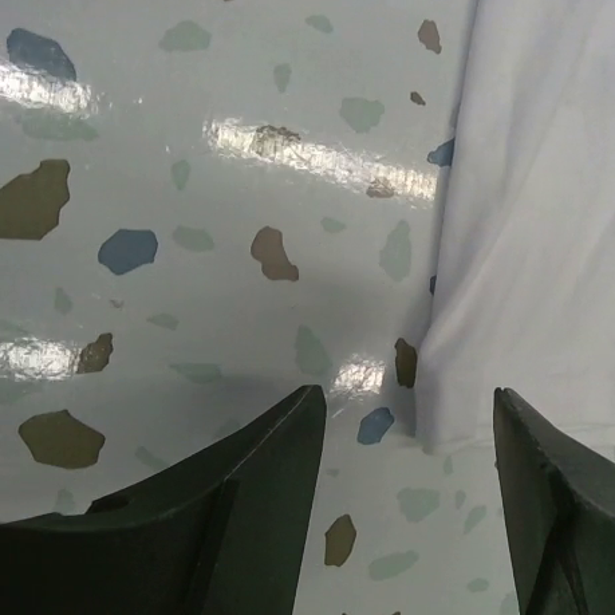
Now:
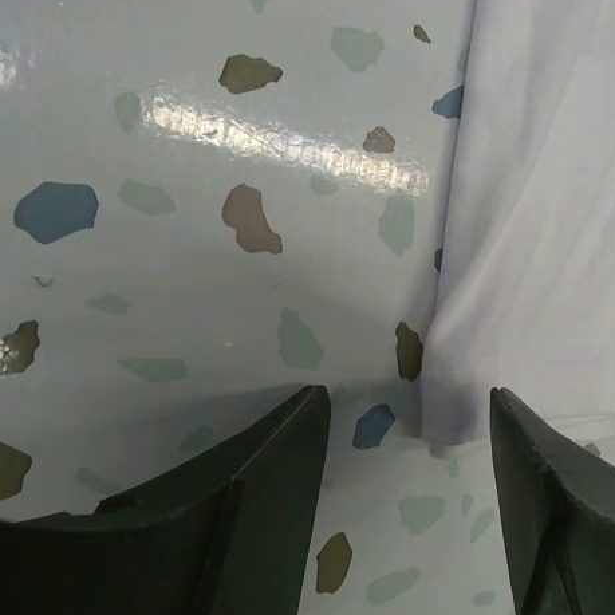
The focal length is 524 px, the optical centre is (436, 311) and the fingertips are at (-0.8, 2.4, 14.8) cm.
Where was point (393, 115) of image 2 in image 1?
[392, 167]
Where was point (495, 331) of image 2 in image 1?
[480, 347]
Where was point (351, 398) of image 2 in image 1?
[355, 401]
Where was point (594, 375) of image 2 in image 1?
[581, 388]
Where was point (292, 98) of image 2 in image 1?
[308, 157]
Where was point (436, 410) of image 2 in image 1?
[428, 414]
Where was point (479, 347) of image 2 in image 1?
[467, 361]
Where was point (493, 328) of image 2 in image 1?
[479, 345]
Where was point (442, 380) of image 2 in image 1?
[434, 388]
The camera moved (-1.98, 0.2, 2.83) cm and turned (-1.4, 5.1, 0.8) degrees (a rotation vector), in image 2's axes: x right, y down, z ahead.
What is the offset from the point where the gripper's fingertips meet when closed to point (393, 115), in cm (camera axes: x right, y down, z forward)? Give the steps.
Same point in image 1: (392, 167)
Lens distortion: small
Corrected for the turn = (392, 167) rotated by (1.4, -5.1, -0.8) degrees = (342, 152)
Parallax in x = 342 − 393 = -51 px
Pixels from centre = 342 − 436 = -94 px
Depth = (focal length × move right − pixels from centre × move ahead) / parallax = (524 × (-1.98) − (-94) × 2.83) / (-51) = (-1037.52 − (-266.02)) / (-51) = -771.5 / (-51) = 15.1 cm
Right of the camera = (x − centre x) × depth / focal length = (393 − 436) × 15.1 / 524 = -1.2 cm
Down from the camera = (y − centre y) × depth / focal length = (115 − 311) × 15.1 / 524 = -5.6 cm
Offset = (right, down, depth) − fingertips = (-1.2, -5.6, 15.1) − (-0.8, 2.4, 14.8) = (-0.4, -8.0, 0.3) cm
Between the fingers? no
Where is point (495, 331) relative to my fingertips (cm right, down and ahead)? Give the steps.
Same point in image 1: (480, 347)
Lens distortion: small
Corrected for the turn = (480, 347) rotated by (1.4, -5.1, -0.8) degrees = (434, 334)
Parallax in x = 434 − 495 = -61 px
Pixels from centre = 434 − 436 = -2 px
Depth = (focal length × move right − pixels from centre × move ahead) / parallax = (524 × (-1.98) − (-2) × 2.83) / (-61) = (-1037.52 − (-5.66)) / (-61) = -1031.86 / (-61) = 16.9 cm
Right of the camera = (x − centre x) × depth / focal length = (495 − 436) × 16.9 / 524 = 1.9 cm
Down from the camera = (y − centre y) × depth / focal length = (331 − 311) × 16.9 / 524 = 0.6 cm
Offset = (right, down, depth) − fingertips = (1.9, 0.6, 16.9) − (-0.8, 2.4, 14.8) = (2.7, -1.8, 2.1) cm
Between the fingers? no
